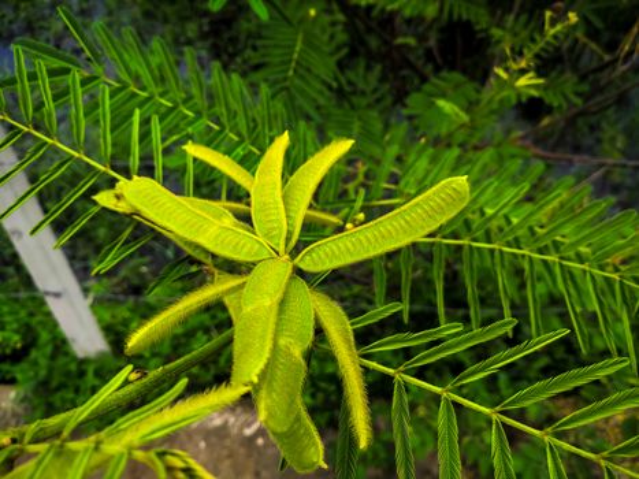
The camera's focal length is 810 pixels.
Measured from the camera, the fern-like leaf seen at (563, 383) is 0.281m away.
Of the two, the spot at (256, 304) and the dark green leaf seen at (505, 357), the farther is the dark green leaf seen at (505, 357).
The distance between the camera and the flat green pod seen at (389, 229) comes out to 0.254m.
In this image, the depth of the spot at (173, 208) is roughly 0.262m.
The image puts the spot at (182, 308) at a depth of 0.261m.
